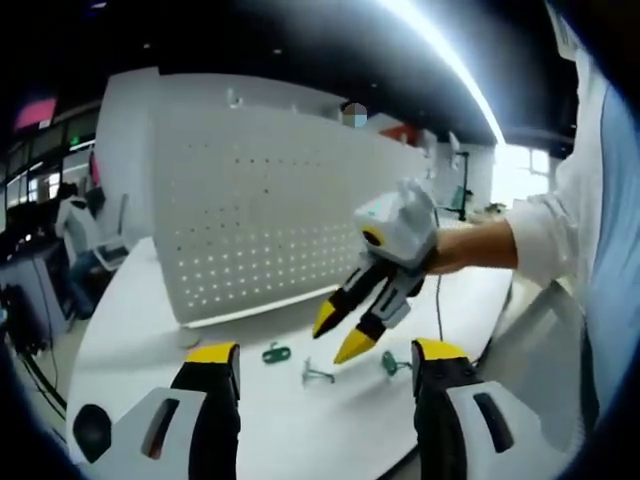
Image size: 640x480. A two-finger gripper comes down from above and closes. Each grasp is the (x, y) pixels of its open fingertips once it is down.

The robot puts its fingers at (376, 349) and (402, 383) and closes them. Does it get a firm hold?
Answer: Yes

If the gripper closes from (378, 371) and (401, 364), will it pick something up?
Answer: Yes

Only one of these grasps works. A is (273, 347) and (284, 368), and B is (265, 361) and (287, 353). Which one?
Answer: A

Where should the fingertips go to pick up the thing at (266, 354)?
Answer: [[248, 365], [303, 348]]

